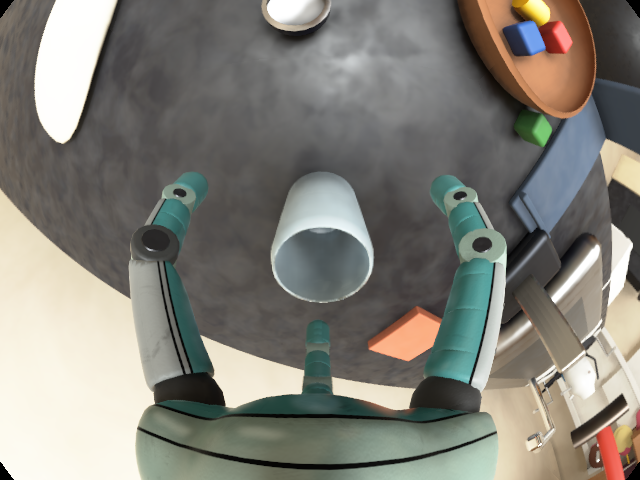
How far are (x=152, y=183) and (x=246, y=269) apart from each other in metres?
0.155

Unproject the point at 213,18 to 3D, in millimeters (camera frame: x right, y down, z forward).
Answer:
(-95, -197, 126)

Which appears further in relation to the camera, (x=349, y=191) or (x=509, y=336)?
(x=509, y=336)

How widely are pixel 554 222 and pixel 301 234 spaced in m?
0.367

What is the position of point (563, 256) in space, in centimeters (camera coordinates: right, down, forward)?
(45.9, 3.1, 26.9)

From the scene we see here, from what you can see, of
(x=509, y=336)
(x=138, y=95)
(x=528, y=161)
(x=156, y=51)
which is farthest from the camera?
(x=509, y=336)

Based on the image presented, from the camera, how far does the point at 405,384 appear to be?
49.7 cm

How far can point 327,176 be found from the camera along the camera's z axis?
196 mm

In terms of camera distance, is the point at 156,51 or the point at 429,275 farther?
the point at 429,275

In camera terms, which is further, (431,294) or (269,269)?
(431,294)

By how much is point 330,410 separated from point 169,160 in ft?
0.848

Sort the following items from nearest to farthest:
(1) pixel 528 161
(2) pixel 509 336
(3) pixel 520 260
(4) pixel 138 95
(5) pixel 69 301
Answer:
(4) pixel 138 95 → (1) pixel 528 161 → (3) pixel 520 260 → (2) pixel 509 336 → (5) pixel 69 301

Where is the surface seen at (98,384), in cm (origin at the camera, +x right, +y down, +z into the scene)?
(-52.5, 34.3, 29.8)

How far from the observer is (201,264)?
0.275 m

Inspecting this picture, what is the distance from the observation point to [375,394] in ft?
2.390

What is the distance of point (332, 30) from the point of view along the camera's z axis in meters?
0.140

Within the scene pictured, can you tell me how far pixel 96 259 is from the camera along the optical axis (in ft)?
0.907

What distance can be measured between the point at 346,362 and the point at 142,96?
513 millimetres

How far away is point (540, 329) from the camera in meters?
0.195

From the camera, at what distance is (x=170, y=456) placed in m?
0.022

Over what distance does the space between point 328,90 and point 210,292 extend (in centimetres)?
29.1

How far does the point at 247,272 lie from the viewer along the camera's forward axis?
28.1 centimetres

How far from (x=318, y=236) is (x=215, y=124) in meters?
0.150
